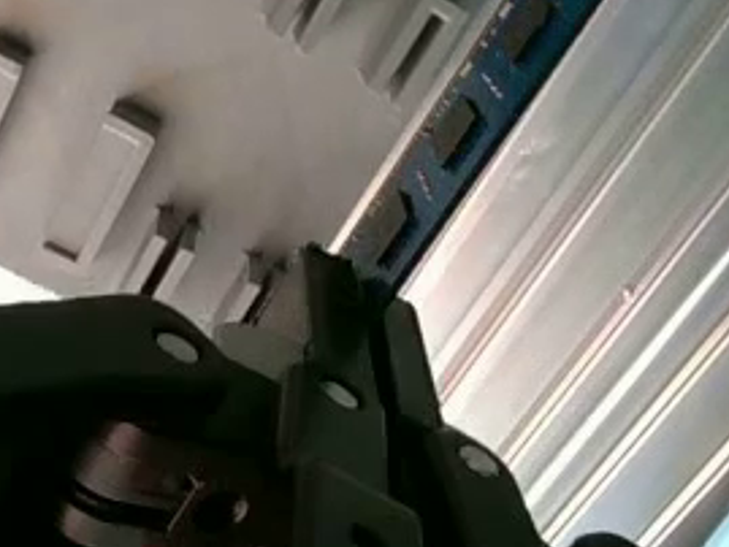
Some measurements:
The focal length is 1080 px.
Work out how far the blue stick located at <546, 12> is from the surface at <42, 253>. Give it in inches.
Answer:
Approximately 9.8 in.
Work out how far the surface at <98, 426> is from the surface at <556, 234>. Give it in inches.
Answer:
Approximately 12.3 in.
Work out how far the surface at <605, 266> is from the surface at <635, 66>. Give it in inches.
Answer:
Approximately 2.9 in.
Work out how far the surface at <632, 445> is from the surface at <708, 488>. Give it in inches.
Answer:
Approximately 1.6 in.
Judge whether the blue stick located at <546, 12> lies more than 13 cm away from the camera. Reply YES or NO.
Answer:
YES
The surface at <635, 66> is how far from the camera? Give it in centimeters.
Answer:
Estimated at 38.0 cm.
